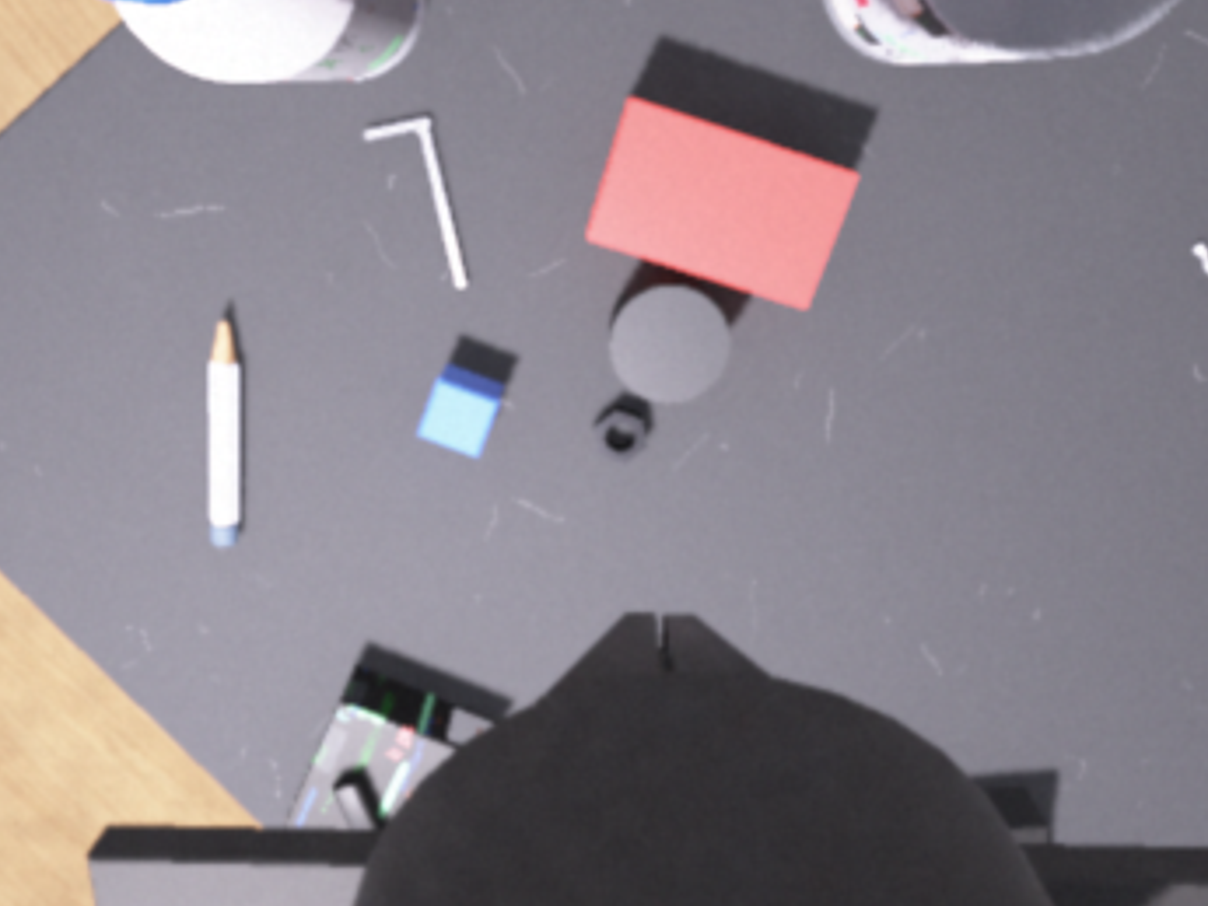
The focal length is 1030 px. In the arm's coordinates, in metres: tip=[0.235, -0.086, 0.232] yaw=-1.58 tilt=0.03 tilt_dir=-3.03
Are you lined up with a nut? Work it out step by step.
Nut: pixel (621, 449)
Spot straight below the gripper: (632, 347)
Offset right in the image ≈ -0.003 m
Offset up in the image ≈ -0.048 m
Image right, in the arm's axes = (cos(yaw), sin(yaw)) = (cos(-1.58), sin(-1.58)) = (-0.009, -1.000)
Image up, in the arm's axes = (-sin(yaw), cos(yaw)) = (1.000, -0.009)
Move = offset right × image right + offset up × image up = -0.003 × (-0.009, -1.000) + (-0.048) × (1.000, -0.009) = (-0.048, 0.003) m
New position = tip + move = (0.235, -0.086) + (-0.048, 0.003) = (0.187, -0.083) m
Distance to move = √((-0.048)² + 0.003²) = 0.048 m
Lined up (within 0.02 m)? 0.048 ≥ 0.02, so no
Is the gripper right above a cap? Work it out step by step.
Cap: pixel (667, 337)
Spot straight below the gripper: (632, 347)
Offset right in the image ≈ 0.012 m
Offset up in the image ≈ 0.004 m
Image right, in the arm's axes = (cos(yaw), sin(yaw)) = (cos(-1.58), sin(-1.58)) = (-0.009, -1.000)
Image up, in the arm's axes = (-sin(yaw), cos(yaw)) = (1.000, -0.009)
Move = offset right × image right + offset up × image up = 0.012 × (-0.009, -1.000) + 0.004 × (1.000, -0.009) = (0.004, -0.012) m
New position = tip + move = (0.235, -0.086) + (0.004, -0.012) = (0.239, -0.098) m
Distance to move = √(0.004² + (-0.012)²) = 0.013 m
Lined up (within 0.02 m)? 0.013 < 0.02, so yes
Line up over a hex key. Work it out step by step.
Hex key: pixel (435, 183)
Spot straight below the gripper: (632, 347)
Offset right in the image ≈ -0.072 m
Offset up in the image ≈ 0.053 m
Image right, in the arm's axes = (cos(yaw), sin(yaw)) = (cos(-1.58), sin(-1.58)) = (-0.009, -1.000)
Image up, in the arm's axes = (-sin(yaw), cos(yaw)) = (1.000, -0.009)
Move = offset right × image right + offset up × image up = -0.072 × (-0.009, -1.000) + 0.053 × (1.000, -0.009) = (0.054, 0.072) m
New position = tip + move = (0.235, -0.086) + (0.054, 0.072) = (0.289, -0.014) m
Distance to move = √(0.054² + 0.072²) = 0.090 m
Lined up before moving (within 0.02 m)? 0.090 ≥ 0.02, so no
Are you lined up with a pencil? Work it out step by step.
Pencil: pixel (225, 439)
Spot straight below the gripper: (632, 347)
Offset right in the image ≈ -0.159 m
Offset up in the image ≈ -0.045 m
Image right, in the arm's axes = (cos(yaw), sin(yaw)) = (cos(-1.58), sin(-1.58)) = (-0.009, -1.000)
Image up, in the arm's axes = (-sin(yaw), cos(yaw)) = (1.000, -0.009)
Move = offset right × image right + offset up × image up = -0.159 × (-0.009, -1.000) + (-0.045) × (1.000, -0.009) = (-0.044, 0.159) m
New position = tip + move = (0.235, -0.086) + (-0.044, 0.159) = (0.191, 0.073) m
Distance to move = √((-0.044)² + 0.159²) = 0.165 m
Lined up (within 0.02 m)? 0.165 ≥ 0.02, so no
